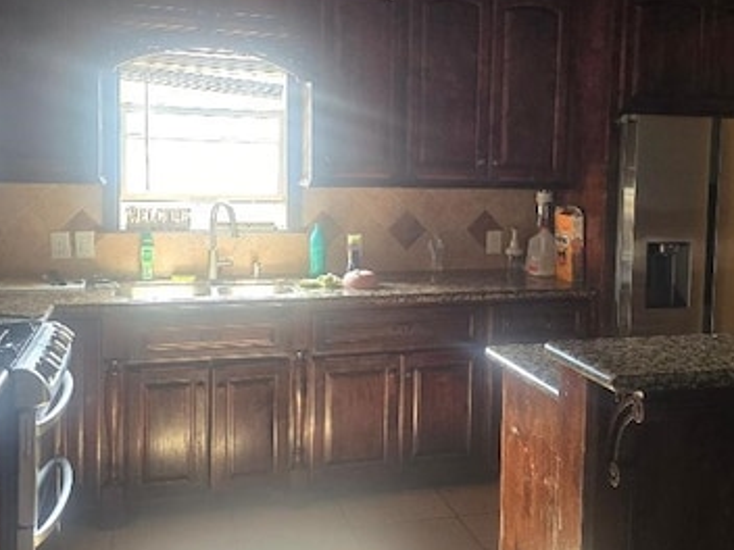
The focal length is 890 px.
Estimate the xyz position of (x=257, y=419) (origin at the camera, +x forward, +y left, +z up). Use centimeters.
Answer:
(381, 45, -60)

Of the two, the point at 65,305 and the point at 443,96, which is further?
the point at 443,96

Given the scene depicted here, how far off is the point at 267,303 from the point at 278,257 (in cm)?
63

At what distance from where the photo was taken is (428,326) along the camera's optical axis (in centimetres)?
393

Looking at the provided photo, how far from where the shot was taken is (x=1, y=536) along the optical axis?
8.27 feet

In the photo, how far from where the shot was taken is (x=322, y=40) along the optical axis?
4.00m

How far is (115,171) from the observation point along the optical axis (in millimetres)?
4053

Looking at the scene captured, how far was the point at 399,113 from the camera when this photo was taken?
13.6ft

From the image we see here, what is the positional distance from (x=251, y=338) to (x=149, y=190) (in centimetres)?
96

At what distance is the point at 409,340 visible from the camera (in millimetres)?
3913

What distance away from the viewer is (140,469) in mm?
3701

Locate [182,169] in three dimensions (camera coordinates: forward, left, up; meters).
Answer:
(4.24, 0.85, 0.49)

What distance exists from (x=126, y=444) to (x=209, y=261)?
91 cm

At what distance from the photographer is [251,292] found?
3853 mm

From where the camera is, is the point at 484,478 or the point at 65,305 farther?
the point at 484,478

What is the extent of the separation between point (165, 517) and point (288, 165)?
5.43 feet

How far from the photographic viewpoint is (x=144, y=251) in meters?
4.07

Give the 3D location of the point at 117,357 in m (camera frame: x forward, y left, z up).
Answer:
(3.60, 0.96, -0.32)

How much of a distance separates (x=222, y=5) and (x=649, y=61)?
196 centimetres

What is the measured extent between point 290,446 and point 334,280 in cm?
78
